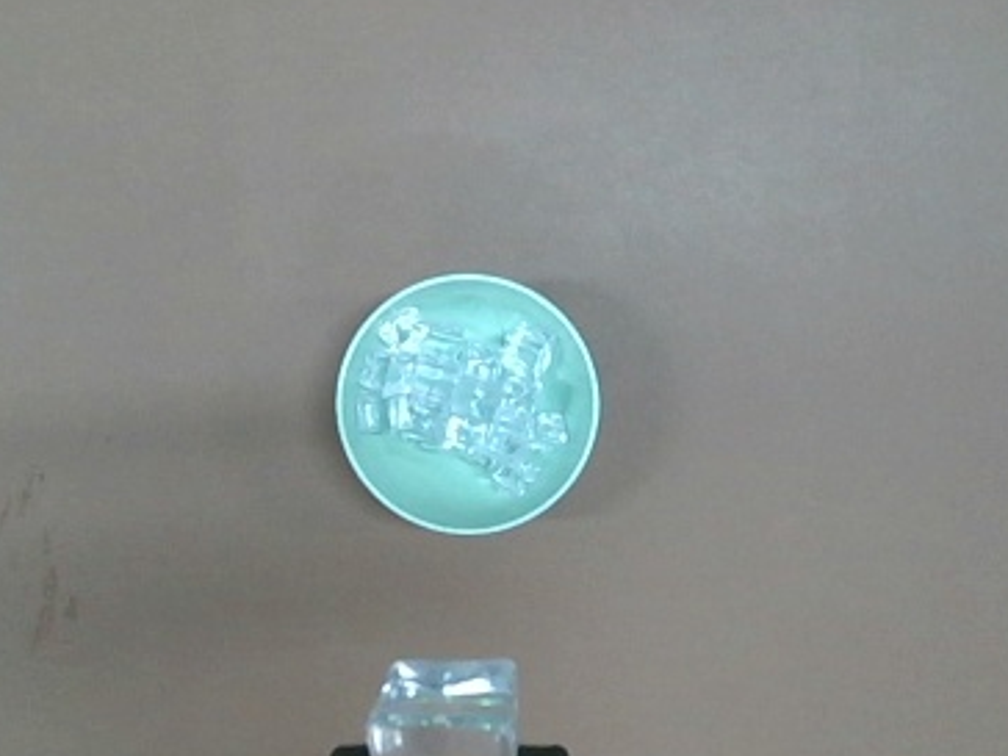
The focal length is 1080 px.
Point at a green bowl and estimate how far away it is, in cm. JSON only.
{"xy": [436, 491], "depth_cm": 57.9}
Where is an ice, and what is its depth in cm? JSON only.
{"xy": [441, 726], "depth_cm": 15.8}
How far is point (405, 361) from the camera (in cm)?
57.0
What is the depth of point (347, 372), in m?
0.544
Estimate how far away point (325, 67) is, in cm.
57.3
